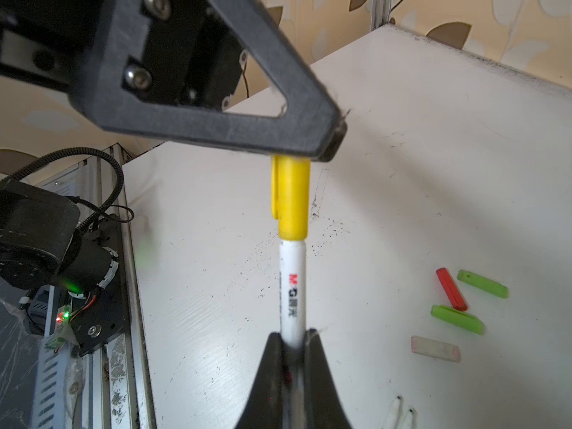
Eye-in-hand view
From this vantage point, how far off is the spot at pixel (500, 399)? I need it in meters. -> 0.205
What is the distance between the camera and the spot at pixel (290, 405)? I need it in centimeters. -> 8.2
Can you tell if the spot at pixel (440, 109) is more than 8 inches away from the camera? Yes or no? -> yes
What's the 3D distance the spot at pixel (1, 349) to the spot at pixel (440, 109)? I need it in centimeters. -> 70.6
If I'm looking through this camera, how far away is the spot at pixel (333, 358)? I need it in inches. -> 9.6
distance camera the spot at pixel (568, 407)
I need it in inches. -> 7.7
